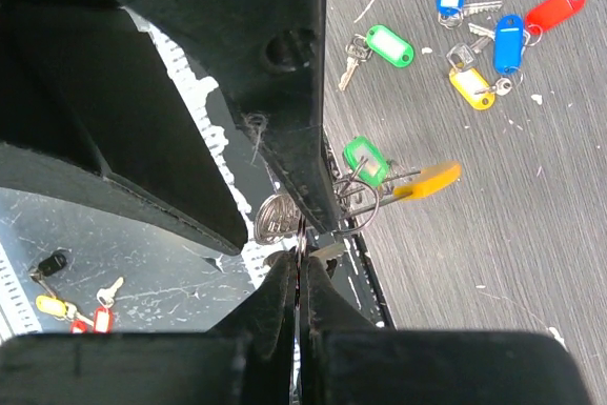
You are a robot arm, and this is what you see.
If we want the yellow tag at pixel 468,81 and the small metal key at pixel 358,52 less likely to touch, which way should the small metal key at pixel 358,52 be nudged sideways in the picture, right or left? left
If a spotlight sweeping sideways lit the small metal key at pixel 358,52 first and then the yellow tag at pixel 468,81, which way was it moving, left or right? right
